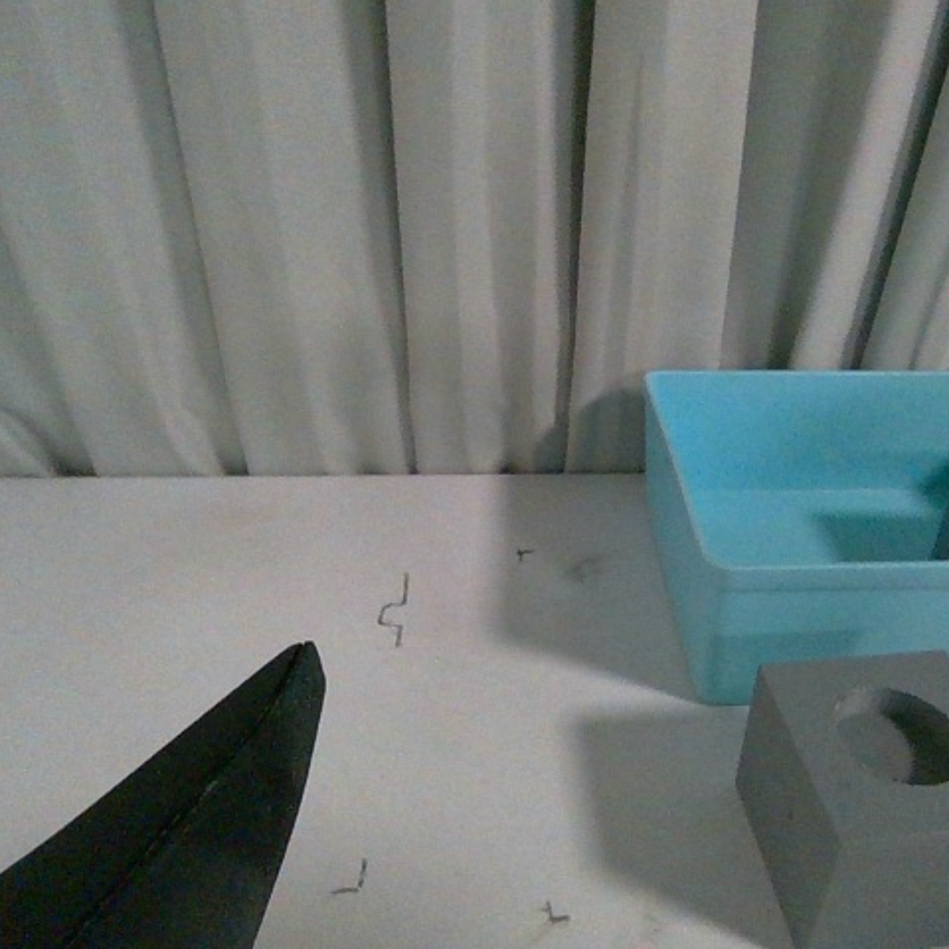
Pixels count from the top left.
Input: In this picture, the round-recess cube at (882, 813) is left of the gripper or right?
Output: Right
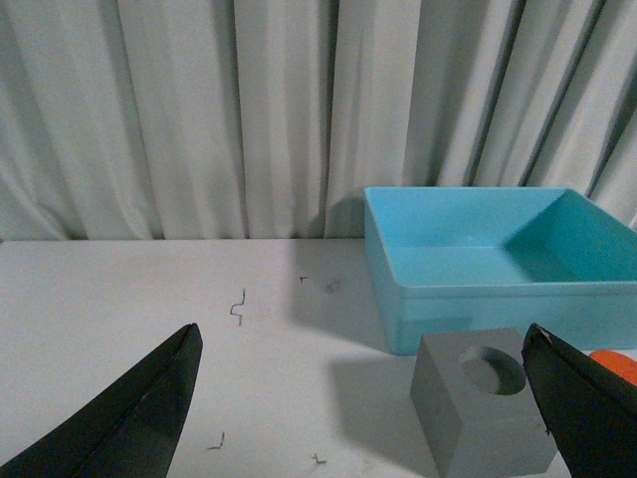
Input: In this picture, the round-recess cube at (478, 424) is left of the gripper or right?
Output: Right
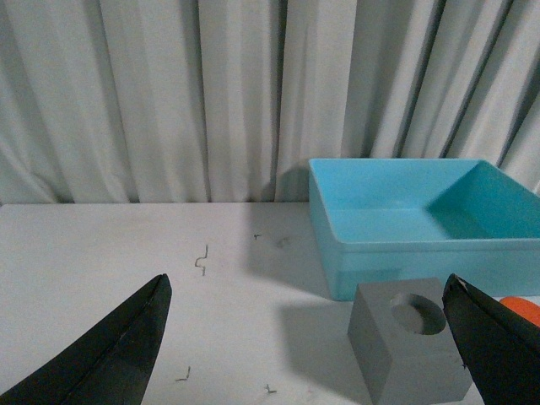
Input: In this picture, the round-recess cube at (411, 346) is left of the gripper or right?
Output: Right
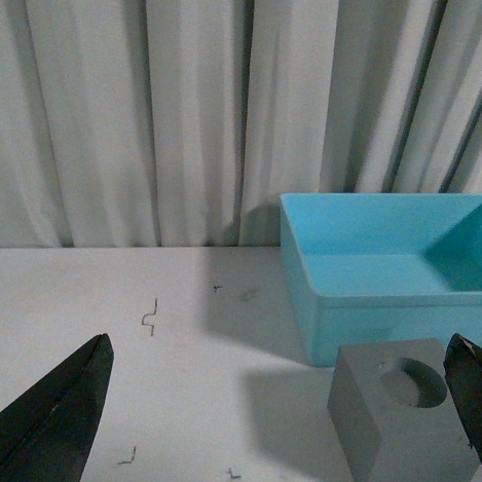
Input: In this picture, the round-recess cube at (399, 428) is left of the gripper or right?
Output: Right
